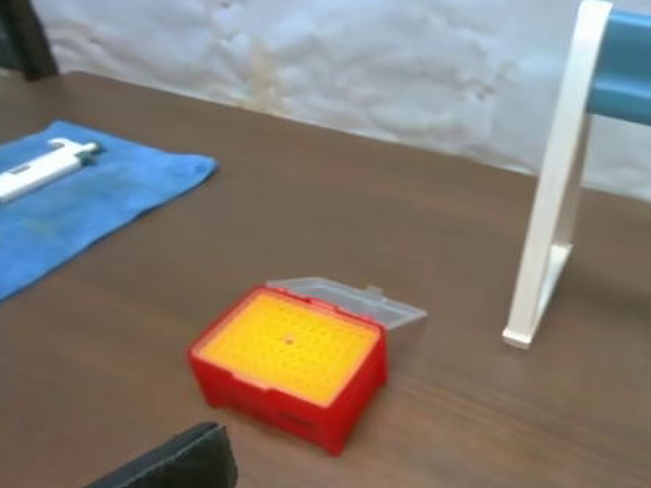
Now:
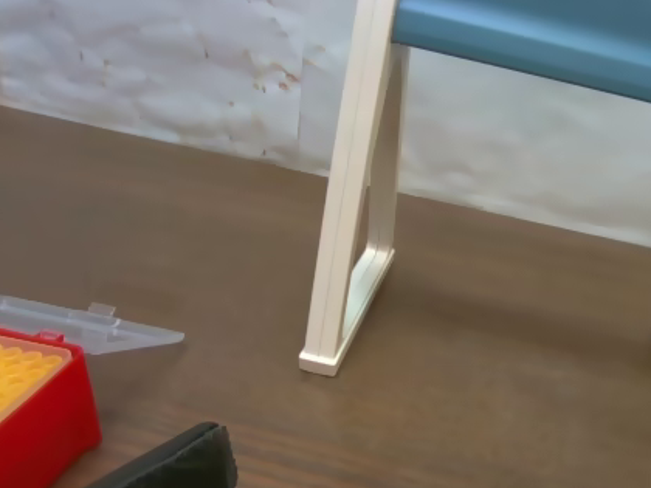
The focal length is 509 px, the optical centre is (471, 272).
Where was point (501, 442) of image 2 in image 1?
out of view
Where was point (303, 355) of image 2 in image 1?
[505, 332]
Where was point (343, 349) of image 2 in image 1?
[534, 329]
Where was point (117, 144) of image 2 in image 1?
[356, 147]
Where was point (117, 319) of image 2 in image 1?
[383, 298]
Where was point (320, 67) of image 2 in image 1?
[511, 80]
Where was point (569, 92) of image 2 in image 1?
out of view
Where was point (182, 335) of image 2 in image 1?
[424, 312]
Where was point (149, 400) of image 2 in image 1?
[409, 357]
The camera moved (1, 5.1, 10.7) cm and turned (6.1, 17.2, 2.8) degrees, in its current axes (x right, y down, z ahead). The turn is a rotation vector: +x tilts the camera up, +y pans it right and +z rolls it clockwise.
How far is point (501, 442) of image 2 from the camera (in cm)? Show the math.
Match in image 1: out of view, so can't triangulate
Estimated depth ≈ 32.0 cm
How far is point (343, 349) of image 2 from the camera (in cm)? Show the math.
Match in image 1: (534, 329)
Lens distortion: small
With the camera's turn undone = (534, 329) rotated by (-6.1, -17.2, -2.8) degrees = (384, 386)
Disparity in x = 384 - 343 = 41 px
Pixels from centre = 384 - 471 = -87 px
Depth = (focal length × move right - pixels from centre × move ahead) / disparity = (509 × 1 - (-87) × 10.7) / 41 = (509 - (-930.9)) / 41 = 1439.9 / 41 = 35.1 cm
